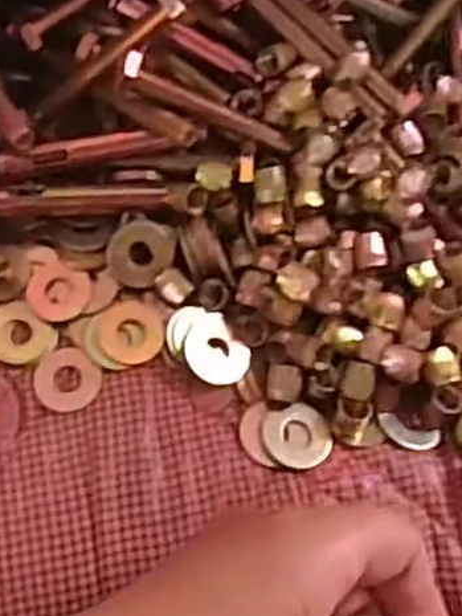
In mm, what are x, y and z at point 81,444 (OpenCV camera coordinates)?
(-53, 48, 304)

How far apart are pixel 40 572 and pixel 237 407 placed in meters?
0.09

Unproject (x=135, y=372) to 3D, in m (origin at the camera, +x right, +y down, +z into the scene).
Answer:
(-0.035, 0.024, 0.317)

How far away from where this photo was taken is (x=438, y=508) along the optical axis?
31.5 cm

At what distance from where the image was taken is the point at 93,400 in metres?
0.31

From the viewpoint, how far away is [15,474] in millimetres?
297

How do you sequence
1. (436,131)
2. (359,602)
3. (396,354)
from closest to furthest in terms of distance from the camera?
(359,602)
(396,354)
(436,131)

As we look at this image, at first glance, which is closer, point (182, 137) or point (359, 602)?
point (359, 602)

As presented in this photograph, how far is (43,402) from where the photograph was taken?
0.31 meters

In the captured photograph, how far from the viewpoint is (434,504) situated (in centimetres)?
31.5

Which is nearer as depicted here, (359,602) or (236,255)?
(359,602)

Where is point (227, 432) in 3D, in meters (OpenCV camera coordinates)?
(-0.002, 0.044, 0.313)

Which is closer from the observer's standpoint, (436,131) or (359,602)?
(359,602)

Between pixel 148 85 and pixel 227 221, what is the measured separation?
60mm

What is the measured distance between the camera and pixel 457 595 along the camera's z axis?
1.008 feet

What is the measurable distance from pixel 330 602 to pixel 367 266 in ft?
0.42

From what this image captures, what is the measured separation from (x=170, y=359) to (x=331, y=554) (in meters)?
0.11

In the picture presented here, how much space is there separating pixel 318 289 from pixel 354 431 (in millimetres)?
52

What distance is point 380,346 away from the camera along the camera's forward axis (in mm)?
316

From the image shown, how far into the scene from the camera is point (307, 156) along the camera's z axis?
13.22 inches

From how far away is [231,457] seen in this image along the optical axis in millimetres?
309

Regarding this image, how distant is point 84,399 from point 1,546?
0.187ft

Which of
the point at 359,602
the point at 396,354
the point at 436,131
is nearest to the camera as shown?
the point at 359,602
